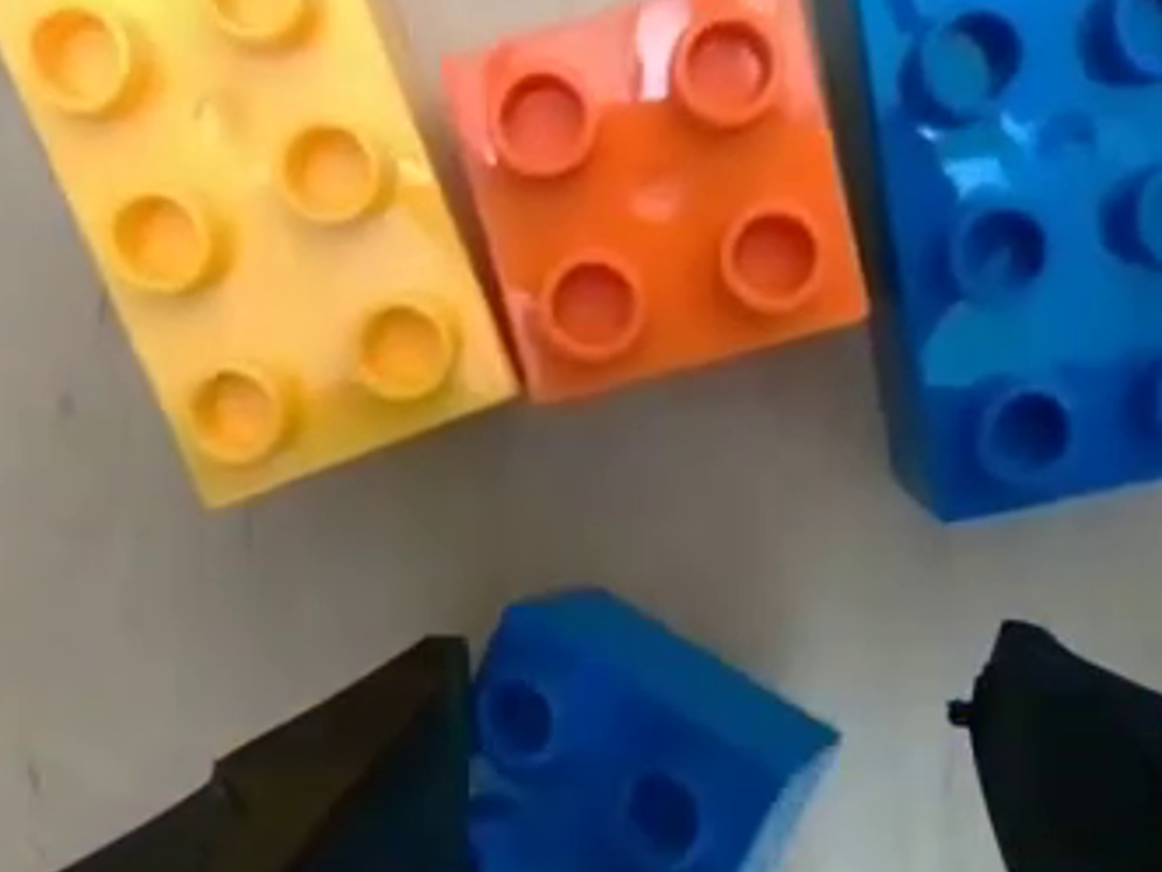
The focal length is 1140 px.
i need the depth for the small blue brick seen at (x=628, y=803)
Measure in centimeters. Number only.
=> 10.3
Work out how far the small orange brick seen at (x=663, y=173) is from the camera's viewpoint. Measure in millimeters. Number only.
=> 95
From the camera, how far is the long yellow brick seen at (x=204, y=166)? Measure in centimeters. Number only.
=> 9.5
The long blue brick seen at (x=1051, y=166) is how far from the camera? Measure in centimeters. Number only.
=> 9.4
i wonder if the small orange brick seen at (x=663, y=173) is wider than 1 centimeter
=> yes
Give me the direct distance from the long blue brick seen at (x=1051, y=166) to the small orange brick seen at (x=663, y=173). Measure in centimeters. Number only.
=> 3.2
